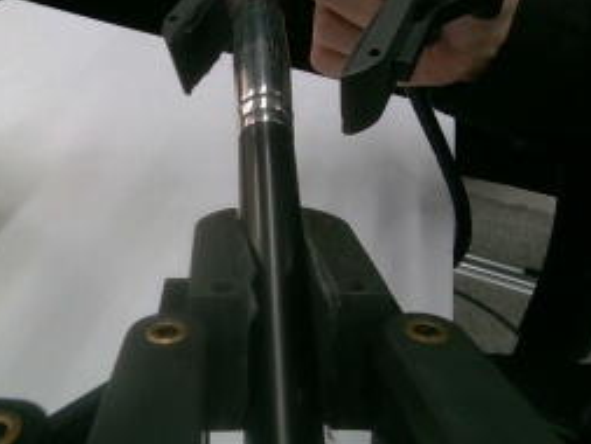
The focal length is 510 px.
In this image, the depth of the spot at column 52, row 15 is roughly 51.7 cm.
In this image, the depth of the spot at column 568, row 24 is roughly 27.4 cm.
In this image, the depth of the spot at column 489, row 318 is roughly 125.6 cm.
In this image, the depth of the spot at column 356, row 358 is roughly 7.4 cm.
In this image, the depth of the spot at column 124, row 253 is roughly 29.2 cm.
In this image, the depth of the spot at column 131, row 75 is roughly 45.1 cm.
